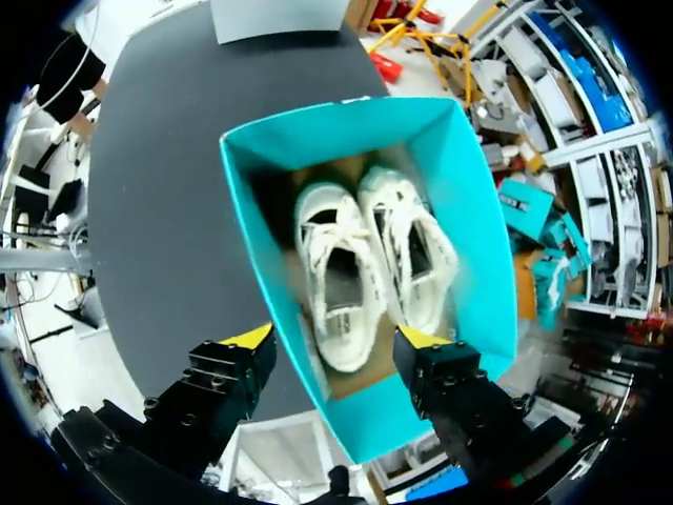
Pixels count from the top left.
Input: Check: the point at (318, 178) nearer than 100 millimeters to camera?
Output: No
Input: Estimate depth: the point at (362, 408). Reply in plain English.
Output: The camera sees the point at (362, 408) at a depth of 290 millimeters.
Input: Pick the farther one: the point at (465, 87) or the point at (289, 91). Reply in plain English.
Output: Of the point at (465, 87) and the point at (289, 91), the one with the larger depth is the point at (465, 87).
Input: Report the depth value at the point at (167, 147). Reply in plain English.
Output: Relative to the camera, the point at (167, 147) sits at a depth of 277 millimeters.
